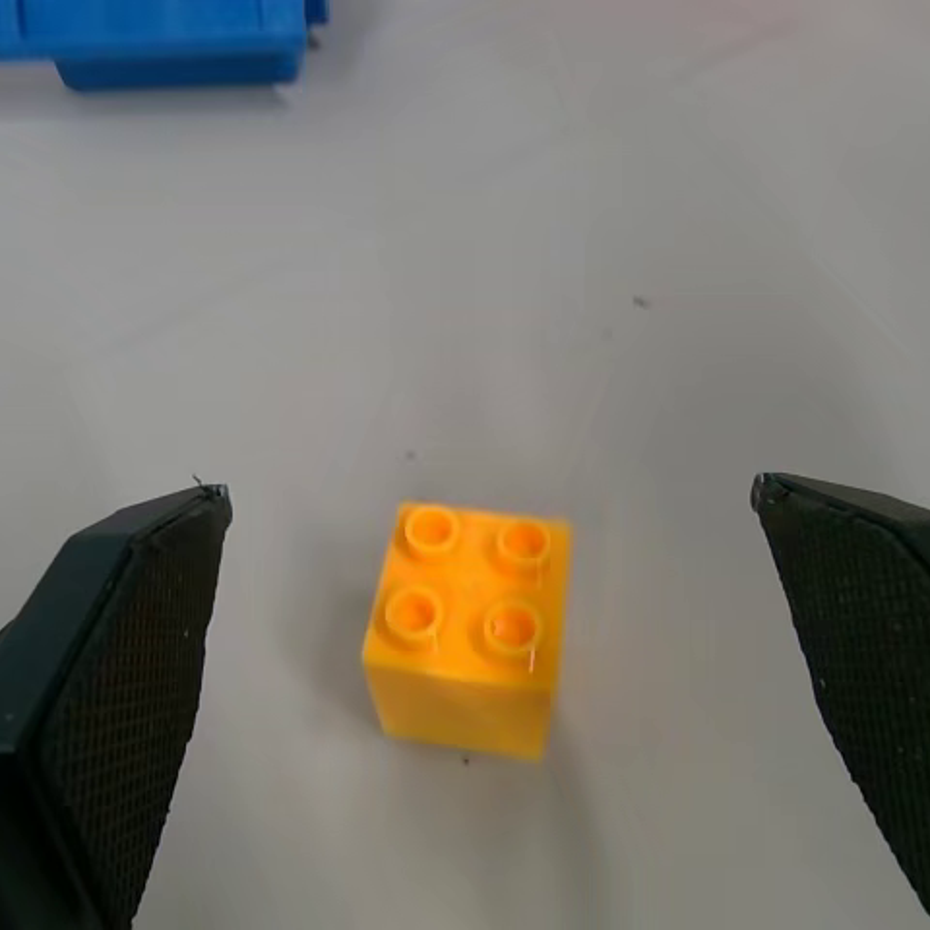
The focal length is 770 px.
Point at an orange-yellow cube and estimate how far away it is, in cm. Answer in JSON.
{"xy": [462, 650], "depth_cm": 12.5}
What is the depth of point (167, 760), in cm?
7.5
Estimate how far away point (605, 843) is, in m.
0.136
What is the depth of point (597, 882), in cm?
13.2
